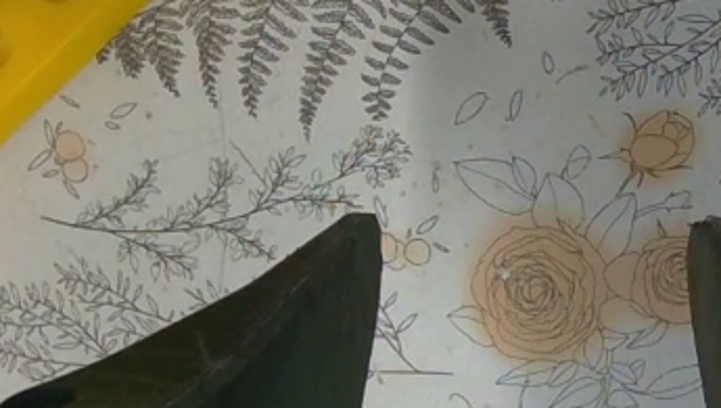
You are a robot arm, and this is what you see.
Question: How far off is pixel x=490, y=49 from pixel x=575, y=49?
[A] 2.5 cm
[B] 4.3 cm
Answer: [A]

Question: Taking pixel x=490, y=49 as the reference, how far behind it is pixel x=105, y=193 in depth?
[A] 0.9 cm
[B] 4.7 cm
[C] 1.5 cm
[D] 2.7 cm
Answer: [B]

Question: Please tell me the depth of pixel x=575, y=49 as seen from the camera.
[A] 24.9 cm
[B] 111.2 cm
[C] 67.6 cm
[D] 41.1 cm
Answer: [A]

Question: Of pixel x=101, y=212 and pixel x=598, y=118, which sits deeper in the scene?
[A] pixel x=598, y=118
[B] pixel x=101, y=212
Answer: [B]

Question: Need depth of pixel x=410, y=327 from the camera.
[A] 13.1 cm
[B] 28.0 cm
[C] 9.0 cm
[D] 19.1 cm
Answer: [B]

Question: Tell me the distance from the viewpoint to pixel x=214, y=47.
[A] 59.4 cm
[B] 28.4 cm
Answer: [B]

